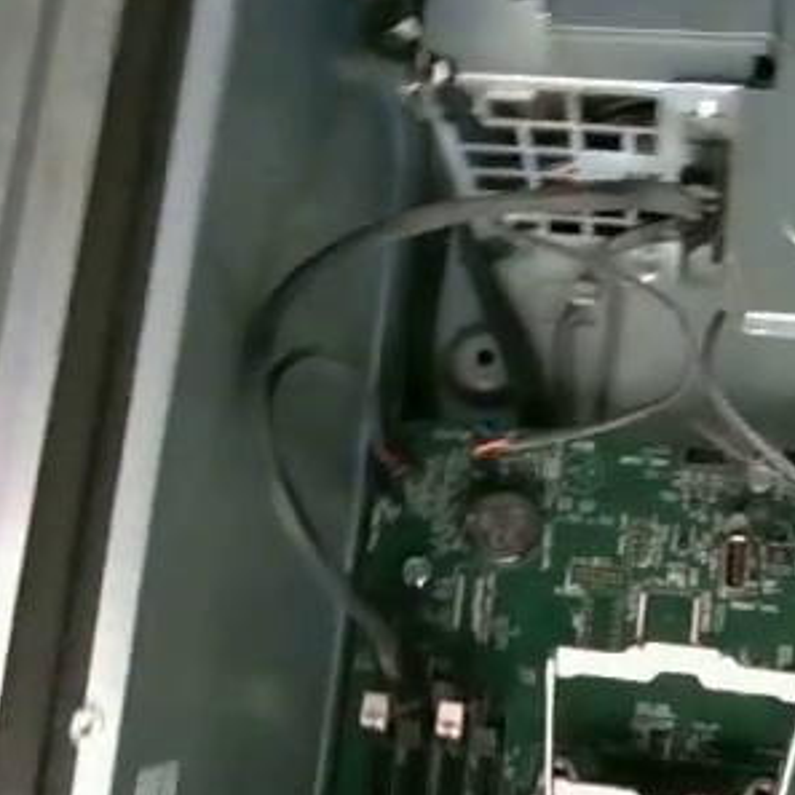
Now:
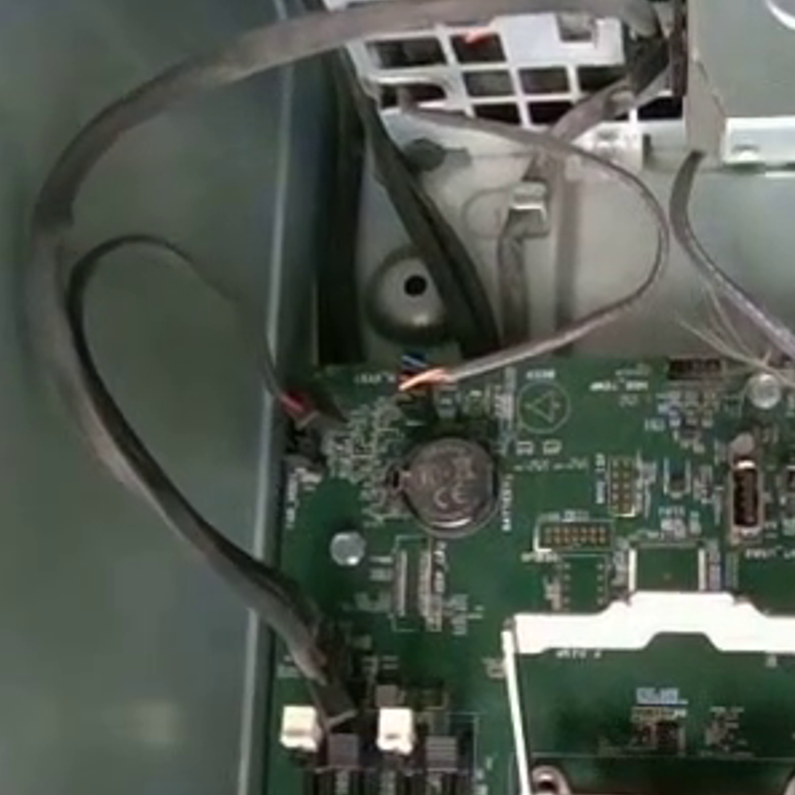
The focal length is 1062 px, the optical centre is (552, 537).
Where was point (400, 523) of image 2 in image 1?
[460, 554]
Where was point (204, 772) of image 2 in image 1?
[301, 739]
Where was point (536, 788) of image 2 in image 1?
[554, 774]
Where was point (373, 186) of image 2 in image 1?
[455, 268]
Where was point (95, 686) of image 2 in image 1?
[248, 676]
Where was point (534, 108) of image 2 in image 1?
[596, 226]
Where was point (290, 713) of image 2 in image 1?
[369, 699]
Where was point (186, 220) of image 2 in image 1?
[327, 318]
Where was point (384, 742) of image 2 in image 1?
[440, 728]
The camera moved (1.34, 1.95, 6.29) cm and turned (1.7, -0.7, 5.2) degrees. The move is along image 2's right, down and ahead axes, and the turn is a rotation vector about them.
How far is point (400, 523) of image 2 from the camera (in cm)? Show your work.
Match in image 1: (460, 554)
Lens distortion: small
Corrected for the turn = (460, 554) rotated by (-1.7, 0.7, -5.2) degrees = (476, 593)
Parallax in x = 476 - 400 = 76 px
Pixels from centre = 476 - 552 = -76 px
Depth = (focal length * move right - pixels from centre * move ahead) / parallax = (1062 * 1.34 - (-76) * 6.29) / 76 = (1423.08 - (-478.04)) / 76 = 1901.12 / 76 = 25.0 cm
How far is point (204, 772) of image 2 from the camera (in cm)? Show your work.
Match in image 1: (301, 739)
Lens distortion: small
Corrected for the turn = (301, 739) rotated by (-1.7, 0.7, -5.2) degrees = (334, 793)
Parallax in x = 334 - 204 = 130 px
Pixels from centre = 334 - 552 = -218 px
Depth = (focal length * move right - pixels from centre * move ahead) / parallax = (1062 * 1.34 - (-218) * 6.29) / 130 = (1423.08 - (-1371.22)) / 130 = 2794.3 / 130 = 21.5 cm
